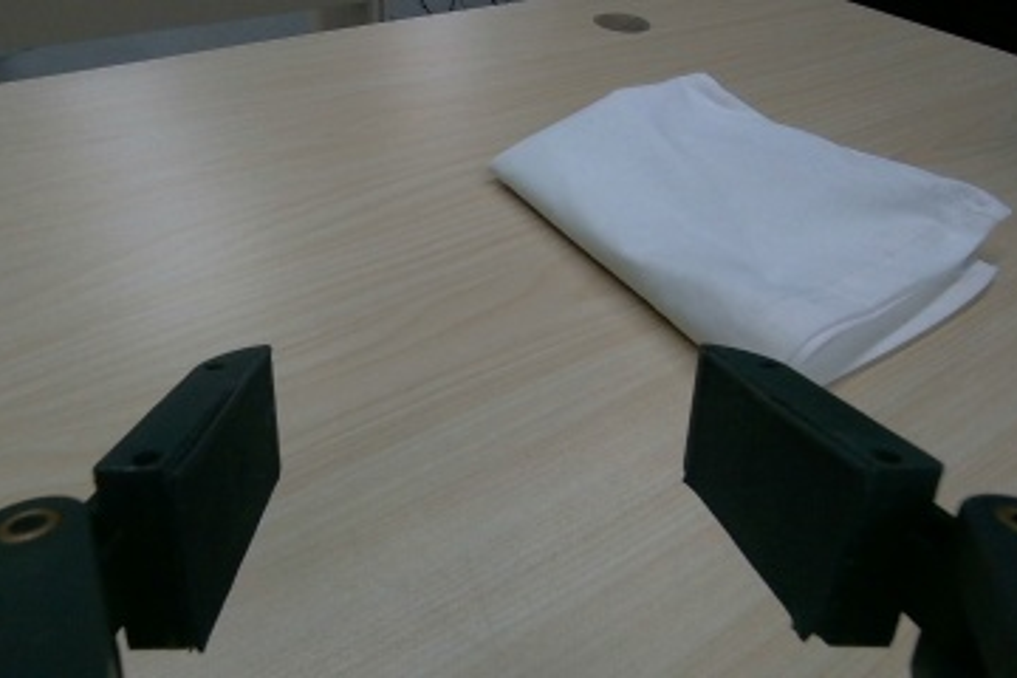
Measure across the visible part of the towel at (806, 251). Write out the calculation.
Actual size: about 21.6 cm
Opposite edges: (530, 138), (956, 313)
Size in the image = sqrt((956 - 530)^2 + (313 - 138)^2) = 461 px
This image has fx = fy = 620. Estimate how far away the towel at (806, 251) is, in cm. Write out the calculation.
Depth = focal length * actual size / size in the image = 620 * 21.6 / 461 = 29.0 cm
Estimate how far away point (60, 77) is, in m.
0.421
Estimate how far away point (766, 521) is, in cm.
8.2
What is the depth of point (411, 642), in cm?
17.2
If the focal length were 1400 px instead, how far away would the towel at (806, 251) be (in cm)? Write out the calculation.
Depth = focal length * actual size / size in the image = 1400 * 21.6 / 461 = 65.6 cm
